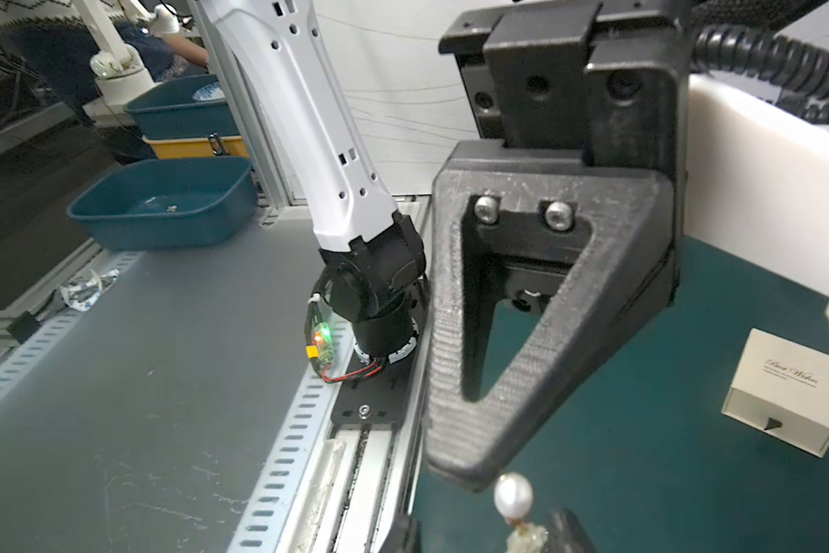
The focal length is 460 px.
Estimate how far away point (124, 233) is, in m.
0.71
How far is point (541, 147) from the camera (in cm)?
13.7
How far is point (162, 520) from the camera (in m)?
0.39
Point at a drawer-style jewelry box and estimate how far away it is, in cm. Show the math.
Location: (788, 390)
Opposite edges: (773, 436), (806, 347)
Size in the image = sqrt((806 - 773)^2 + (436 - 347)^2) = 95 px
Actual size ≈ 9.2 cm
Depth = focal length * actual size / size in the image = 460 * 9.2 / 95 = 44.5 cm
